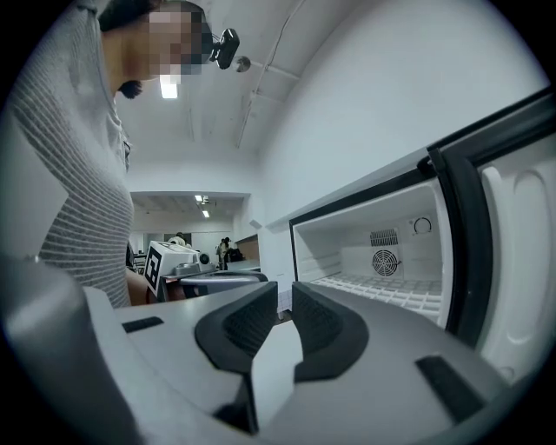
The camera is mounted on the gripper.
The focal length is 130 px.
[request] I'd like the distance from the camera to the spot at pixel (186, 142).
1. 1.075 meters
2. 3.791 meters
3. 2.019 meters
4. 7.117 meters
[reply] 3.
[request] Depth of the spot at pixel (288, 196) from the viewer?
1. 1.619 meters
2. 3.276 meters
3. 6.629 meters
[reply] 1.
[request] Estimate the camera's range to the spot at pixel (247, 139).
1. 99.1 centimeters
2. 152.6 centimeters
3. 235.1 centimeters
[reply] 3.
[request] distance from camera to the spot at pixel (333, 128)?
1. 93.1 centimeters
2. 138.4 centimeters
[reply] 1.
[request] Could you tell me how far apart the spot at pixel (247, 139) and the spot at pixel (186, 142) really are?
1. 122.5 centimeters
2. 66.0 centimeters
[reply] 1.
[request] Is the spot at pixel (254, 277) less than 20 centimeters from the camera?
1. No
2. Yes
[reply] 2.
